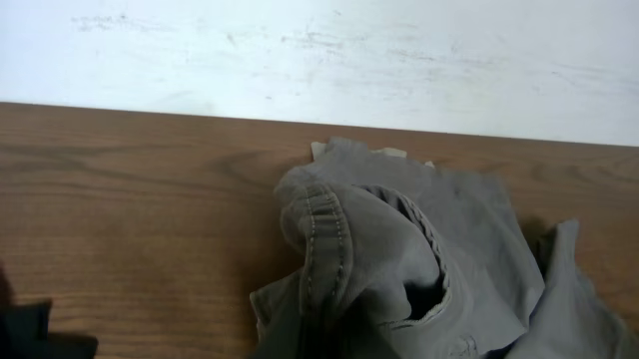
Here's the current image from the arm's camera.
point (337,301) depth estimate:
3 inches
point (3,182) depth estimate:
15 inches
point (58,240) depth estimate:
14 inches
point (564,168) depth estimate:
24 inches
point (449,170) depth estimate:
21 inches
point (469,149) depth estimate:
23 inches
